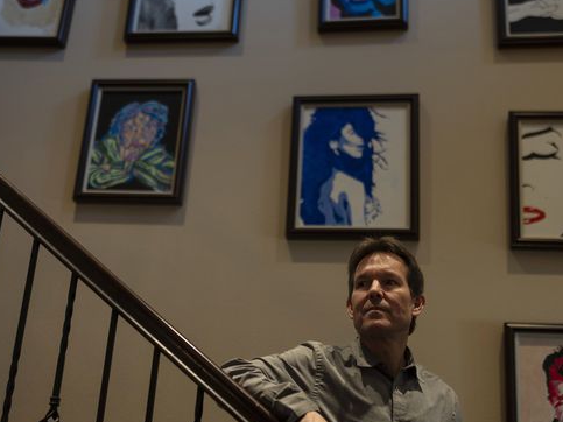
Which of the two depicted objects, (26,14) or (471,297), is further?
(26,14)

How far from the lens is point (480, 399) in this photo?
3.10 m

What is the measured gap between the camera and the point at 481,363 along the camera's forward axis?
10.3 ft

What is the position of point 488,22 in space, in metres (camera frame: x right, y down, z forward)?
(0.91, -0.83, 3.69)

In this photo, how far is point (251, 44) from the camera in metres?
3.79

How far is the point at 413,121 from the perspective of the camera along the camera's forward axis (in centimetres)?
351

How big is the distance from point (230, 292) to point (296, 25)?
1.29 m

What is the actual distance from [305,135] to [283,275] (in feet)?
2.06

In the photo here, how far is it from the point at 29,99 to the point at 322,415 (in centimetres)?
240

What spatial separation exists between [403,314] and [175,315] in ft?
4.51

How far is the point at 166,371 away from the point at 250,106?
3.95ft

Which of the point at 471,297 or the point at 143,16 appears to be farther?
the point at 143,16

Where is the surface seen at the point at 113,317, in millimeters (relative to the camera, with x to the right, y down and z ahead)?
(-452, 287, 2231)

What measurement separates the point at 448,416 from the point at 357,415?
25cm

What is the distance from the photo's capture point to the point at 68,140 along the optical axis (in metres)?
3.70

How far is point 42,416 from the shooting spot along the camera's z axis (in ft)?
10.6

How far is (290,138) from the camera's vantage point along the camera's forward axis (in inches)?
141

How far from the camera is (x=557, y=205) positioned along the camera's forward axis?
3.33m

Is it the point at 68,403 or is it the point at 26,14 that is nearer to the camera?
the point at 68,403

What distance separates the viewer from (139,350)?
3.30 meters

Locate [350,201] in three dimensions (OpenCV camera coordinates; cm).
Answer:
(28, -4, 343)
